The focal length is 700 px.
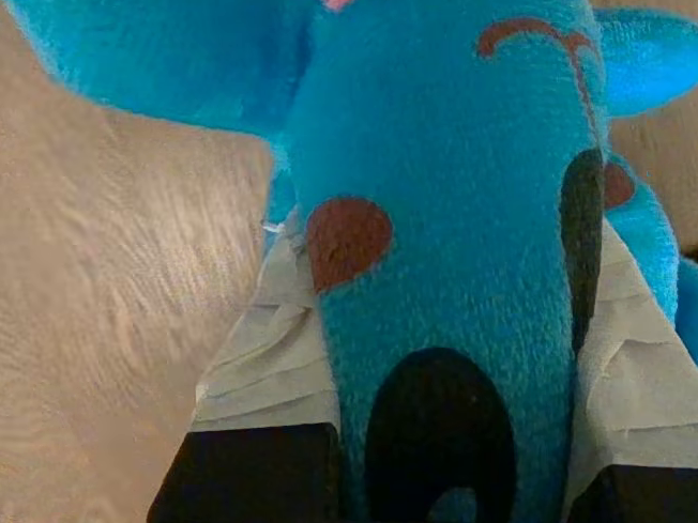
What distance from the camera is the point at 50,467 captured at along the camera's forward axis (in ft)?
2.426

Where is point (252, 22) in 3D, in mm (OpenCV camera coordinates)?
(-15, -37, 105)

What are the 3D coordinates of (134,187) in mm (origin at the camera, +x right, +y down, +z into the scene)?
(-185, -65, 604)

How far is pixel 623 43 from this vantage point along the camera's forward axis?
141 millimetres

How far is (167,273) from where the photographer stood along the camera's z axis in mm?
656

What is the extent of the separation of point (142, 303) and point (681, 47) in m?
0.590

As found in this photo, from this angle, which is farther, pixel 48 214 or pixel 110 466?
pixel 110 466

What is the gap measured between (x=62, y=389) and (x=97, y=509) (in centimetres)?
17.9

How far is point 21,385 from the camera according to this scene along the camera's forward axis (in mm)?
676

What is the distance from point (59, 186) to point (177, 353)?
8.31 inches

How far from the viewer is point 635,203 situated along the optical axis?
5.37 inches

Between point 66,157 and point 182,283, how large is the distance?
0.160 m

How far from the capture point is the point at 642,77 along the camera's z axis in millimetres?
144

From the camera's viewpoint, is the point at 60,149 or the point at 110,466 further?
the point at 110,466

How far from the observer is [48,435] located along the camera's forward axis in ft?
2.354

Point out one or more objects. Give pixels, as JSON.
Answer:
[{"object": "blue plush toy", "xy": [437, 155]}]

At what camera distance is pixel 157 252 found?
643 mm

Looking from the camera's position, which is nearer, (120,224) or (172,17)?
(172,17)
